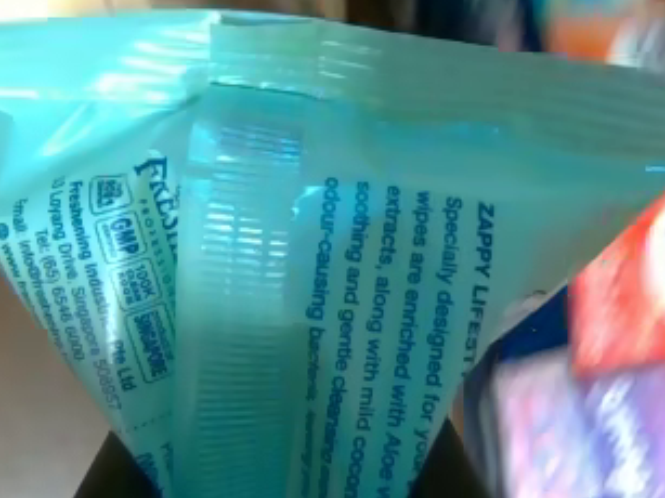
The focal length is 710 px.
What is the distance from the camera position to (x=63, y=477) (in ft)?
0.783

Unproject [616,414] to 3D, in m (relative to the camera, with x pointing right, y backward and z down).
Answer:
(0.081, -0.205, 0.047)

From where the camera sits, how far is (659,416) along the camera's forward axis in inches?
8.14

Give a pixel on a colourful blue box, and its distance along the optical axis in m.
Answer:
(650, 349), 0.207 m

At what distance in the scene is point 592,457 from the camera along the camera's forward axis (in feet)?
0.669

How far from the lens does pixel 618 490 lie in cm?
20.5

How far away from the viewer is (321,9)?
24.9 centimetres

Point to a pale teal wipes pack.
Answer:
(306,243)

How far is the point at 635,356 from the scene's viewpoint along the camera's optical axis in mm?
206

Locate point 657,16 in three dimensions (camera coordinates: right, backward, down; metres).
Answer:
(0.100, -0.213, -0.072)

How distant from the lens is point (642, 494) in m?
0.206

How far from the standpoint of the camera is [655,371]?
207 millimetres
